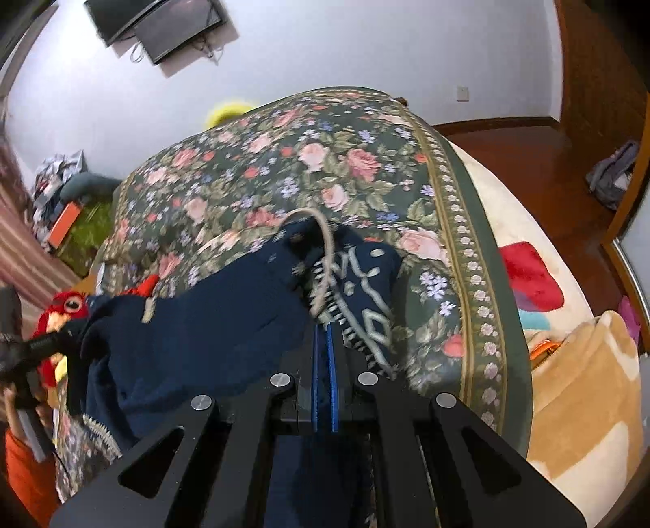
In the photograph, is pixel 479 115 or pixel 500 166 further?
pixel 479 115

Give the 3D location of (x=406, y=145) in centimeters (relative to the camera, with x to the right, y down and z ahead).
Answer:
(13.5, -18.4, 32.7)

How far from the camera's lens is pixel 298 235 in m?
0.18

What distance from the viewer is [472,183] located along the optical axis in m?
0.28

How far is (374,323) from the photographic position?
0.14 meters

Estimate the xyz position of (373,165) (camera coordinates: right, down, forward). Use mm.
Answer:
(79, -144, 325)

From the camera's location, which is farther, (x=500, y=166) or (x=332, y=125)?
(x=500, y=166)

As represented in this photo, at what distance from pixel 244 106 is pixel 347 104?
0.91 m

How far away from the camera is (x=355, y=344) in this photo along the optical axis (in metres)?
0.14

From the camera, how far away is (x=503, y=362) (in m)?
0.14

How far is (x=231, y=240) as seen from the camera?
273 millimetres

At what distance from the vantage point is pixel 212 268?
257 mm

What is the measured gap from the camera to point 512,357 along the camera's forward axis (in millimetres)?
140

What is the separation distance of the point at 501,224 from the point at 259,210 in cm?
31.8

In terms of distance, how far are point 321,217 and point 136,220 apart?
0.45 meters

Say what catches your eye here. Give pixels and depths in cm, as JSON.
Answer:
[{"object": "white embroidered panel", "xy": [366, 309], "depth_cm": 15.2}]

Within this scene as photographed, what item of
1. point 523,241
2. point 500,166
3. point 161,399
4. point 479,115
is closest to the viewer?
point 161,399
